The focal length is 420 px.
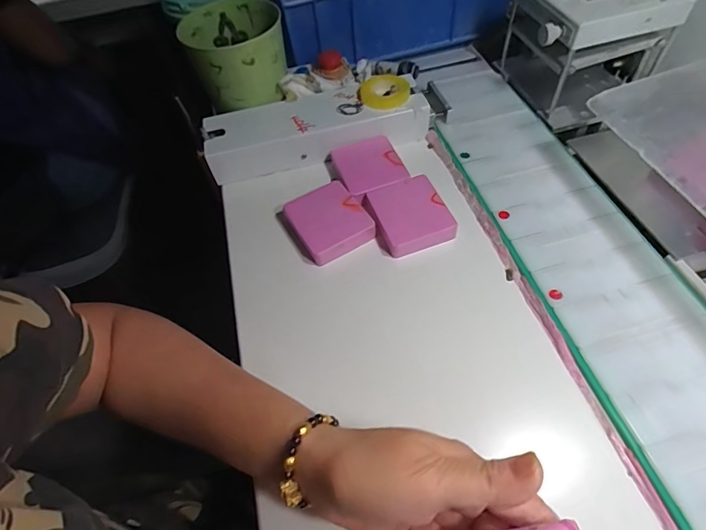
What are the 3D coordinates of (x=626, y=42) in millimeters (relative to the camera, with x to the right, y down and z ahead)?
(291, -237, 444)

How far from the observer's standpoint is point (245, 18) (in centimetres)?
50.5

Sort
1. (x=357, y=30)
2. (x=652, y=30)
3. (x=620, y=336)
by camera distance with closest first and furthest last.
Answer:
1. (x=620, y=336)
2. (x=652, y=30)
3. (x=357, y=30)

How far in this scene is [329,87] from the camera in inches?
19.83

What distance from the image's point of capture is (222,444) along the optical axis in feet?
0.865

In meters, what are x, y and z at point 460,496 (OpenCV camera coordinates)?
(0.049, 0.106, 0.191)

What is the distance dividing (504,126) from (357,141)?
176mm

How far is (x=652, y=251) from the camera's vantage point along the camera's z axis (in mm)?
381

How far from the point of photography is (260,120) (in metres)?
0.484

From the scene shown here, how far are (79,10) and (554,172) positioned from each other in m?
0.927

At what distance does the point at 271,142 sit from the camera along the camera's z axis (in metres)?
0.455

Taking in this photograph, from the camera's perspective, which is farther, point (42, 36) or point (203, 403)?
point (42, 36)

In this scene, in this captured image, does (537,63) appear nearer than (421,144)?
No

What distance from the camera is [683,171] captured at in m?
0.311

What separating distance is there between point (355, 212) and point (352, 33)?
316 mm

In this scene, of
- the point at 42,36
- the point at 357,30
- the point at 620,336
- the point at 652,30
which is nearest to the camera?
the point at 620,336

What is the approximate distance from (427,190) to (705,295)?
0.257 meters

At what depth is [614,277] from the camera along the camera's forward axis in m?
0.361

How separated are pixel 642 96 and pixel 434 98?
0.228 metres

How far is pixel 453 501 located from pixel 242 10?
53.5cm

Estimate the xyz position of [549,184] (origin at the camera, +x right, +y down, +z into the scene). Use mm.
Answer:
(203, -84, 431)

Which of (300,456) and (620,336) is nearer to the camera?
(300,456)

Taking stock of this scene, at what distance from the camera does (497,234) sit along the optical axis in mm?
407
